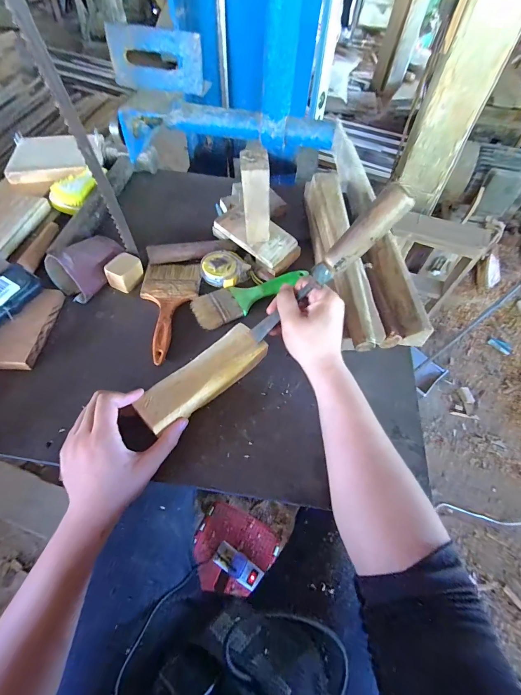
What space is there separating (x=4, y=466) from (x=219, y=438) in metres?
1.078

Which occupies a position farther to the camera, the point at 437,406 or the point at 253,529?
the point at 437,406

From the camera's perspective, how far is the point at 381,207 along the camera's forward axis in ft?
1.010

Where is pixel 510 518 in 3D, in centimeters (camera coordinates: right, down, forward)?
(86.2, 59.0, 108.0)

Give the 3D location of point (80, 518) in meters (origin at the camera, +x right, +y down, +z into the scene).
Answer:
(-0.177, 0.169, 0.308)

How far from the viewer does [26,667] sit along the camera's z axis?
0.277 metres

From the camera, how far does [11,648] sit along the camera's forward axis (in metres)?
0.280

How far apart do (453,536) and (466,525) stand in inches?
2.54

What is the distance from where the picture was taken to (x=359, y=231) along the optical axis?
323mm

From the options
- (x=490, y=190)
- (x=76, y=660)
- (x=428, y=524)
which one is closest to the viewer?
(x=428, y=524)

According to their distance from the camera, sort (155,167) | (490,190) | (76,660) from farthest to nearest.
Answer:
(490,190), (155,167), (76,660)

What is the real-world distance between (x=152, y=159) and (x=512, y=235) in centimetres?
177.6

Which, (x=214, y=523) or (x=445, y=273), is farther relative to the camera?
(x=445, y=273)

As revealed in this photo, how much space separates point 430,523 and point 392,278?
36.6 centimetres

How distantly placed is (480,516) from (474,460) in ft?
0.631

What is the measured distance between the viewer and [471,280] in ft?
5.137

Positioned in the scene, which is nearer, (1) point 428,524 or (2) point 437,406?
(1) point 428,524

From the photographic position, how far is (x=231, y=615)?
1.385 ft

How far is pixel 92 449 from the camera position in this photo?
31.3 cm

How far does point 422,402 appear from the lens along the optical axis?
1.284 metres

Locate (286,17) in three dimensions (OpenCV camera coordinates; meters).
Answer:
(0.052, -0.671, 0.636)

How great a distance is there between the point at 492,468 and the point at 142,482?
1.332m

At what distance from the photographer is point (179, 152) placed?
79.0 cm
